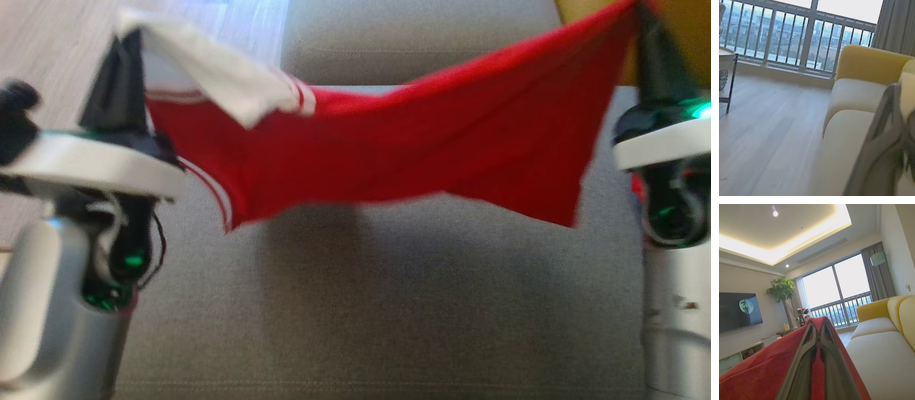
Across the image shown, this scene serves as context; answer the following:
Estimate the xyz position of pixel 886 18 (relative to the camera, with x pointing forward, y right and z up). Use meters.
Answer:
(3.478, 0.798, 0.938)

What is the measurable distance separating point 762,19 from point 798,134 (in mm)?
1912

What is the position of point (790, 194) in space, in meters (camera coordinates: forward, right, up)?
(1.482, -0.105, -0.416)

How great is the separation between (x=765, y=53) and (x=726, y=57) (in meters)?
1.557

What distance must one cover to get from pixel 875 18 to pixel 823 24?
0.630 metres

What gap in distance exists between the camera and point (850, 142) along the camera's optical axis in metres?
1.207

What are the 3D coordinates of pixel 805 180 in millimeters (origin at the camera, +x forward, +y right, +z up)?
(1601, -44, -394)

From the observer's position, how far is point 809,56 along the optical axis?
144.49 inches

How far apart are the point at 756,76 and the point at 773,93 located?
0.734 m

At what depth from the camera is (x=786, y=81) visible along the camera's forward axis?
11.940 ft

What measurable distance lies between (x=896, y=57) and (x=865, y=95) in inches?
31.90

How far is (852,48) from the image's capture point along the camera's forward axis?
108.79 inches

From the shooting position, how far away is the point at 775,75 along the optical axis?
3724 mm

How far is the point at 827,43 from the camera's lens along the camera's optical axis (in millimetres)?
3648

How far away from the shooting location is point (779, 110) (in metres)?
2.637

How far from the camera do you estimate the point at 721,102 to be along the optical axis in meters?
2.435

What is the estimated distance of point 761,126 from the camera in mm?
2219
